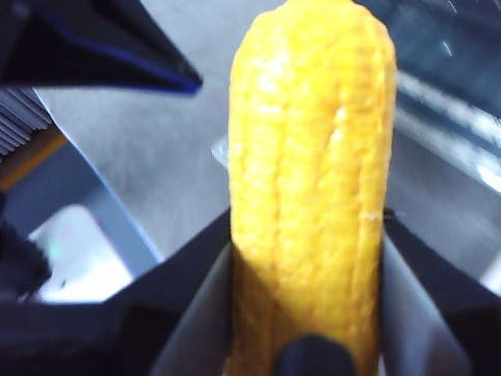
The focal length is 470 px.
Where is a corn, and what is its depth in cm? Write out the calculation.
Pixel: (312, 188)
Edges: (229, 182), (386, 184)
Apparent size = √((386 - 229)² + (184 - 182)²) = 157 px
Physical size ≈ 3.6 cm
Distance = focal length · physical size / apparent size = 470 · 3.6 / 157 = 10.8 cm
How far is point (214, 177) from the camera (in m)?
0.49
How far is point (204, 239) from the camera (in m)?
0.10
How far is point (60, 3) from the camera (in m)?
0.20
